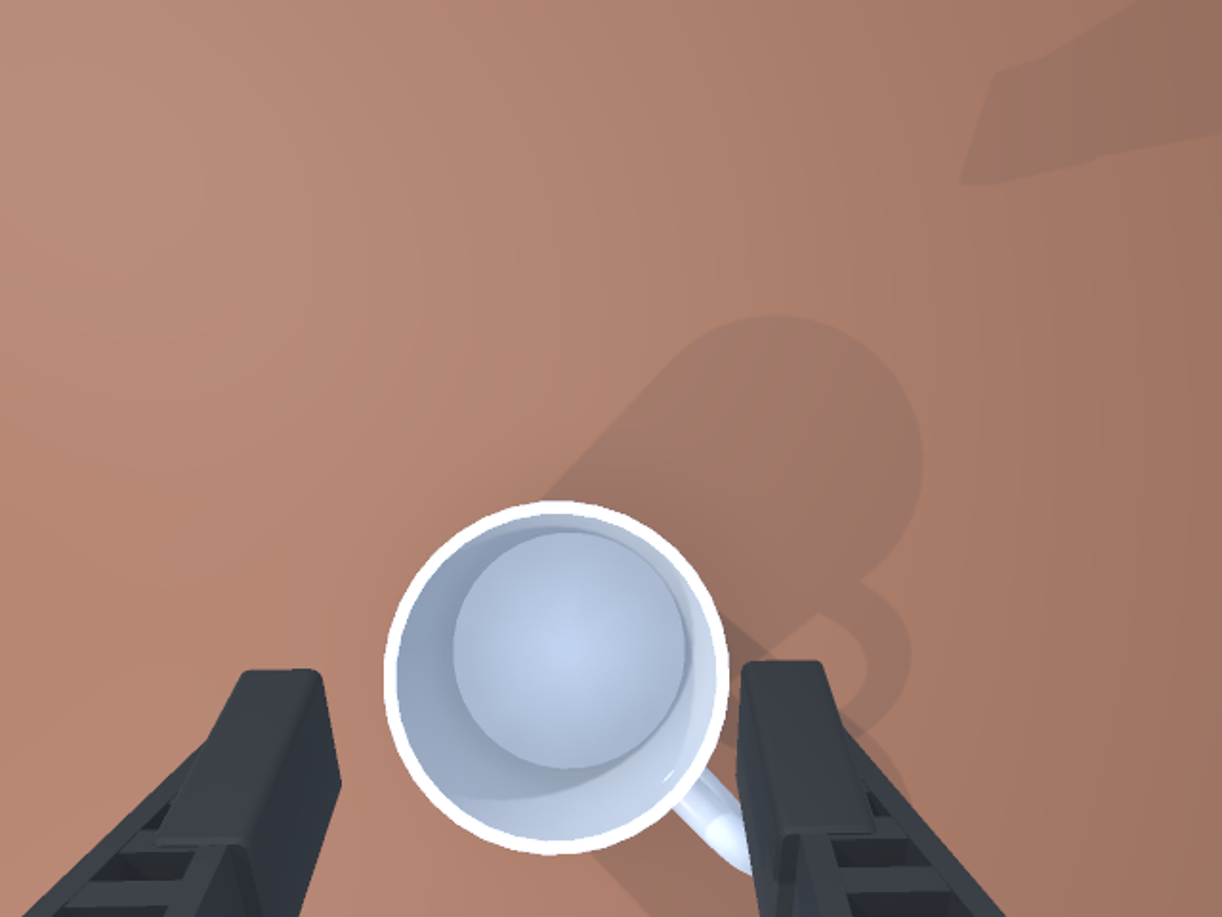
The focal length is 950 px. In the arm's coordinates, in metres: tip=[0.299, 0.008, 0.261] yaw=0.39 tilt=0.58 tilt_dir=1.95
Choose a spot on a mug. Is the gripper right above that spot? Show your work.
Mug: at (562, 682)
Going straight down, the gripper lands at: (575, 639)
Offset right in the image ≈ -0.005 m
Offset up in the image ≈ -0.014 m
Image right, in the arm's axes = (cos(yaw), sin(yaw)) = (cos(0.39), sin(0.39)) = (0.925, 0.380)
Image up, in the arm's axes = (-sin(yaw), cos(yaw)) = (-0.380, 0.925)
Move = offset right × image right + offset up × image up = -0.005 × (0.925, 0.380) + (-0.014) × (-0.380, 0.925) = (0.001, -0.015) m
New position = tip + move = (0.299, 0.008) + (0.001, -0.015) = (0.300, -0.007) m
Length of the move = √(0.001² + (-0.015)²) = 0.015 m
Lined up (within 0.02 m)? 0.015 < 0.02, so yes
